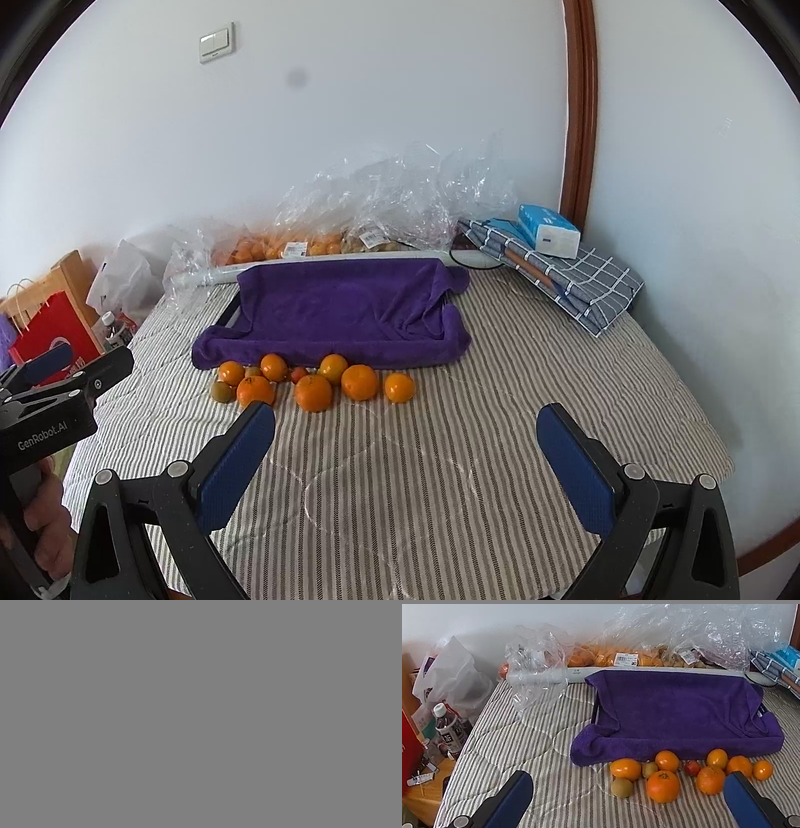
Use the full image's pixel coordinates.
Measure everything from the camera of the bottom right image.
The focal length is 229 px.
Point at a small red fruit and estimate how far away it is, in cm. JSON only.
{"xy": [692, 767], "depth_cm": 30.4}
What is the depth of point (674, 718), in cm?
41.3
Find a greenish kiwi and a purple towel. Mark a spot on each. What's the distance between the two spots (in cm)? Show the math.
Greenish kiwi: at (622, 788), depth ≈ 28.1 cm
Purple towel: at (681, 709), depth ≈ 43.1 cm
Offset in the image plane ≈ 14.7 cm
Depth offset = 43.1 - 28.1 = 15.0 cm
Distance = sqrt(offset in the image plane^2 + depth offset^2) = sqrt(14.7^2 + 15.0^2) = 21.0 cm
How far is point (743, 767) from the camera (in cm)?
29.3
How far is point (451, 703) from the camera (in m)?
0.467
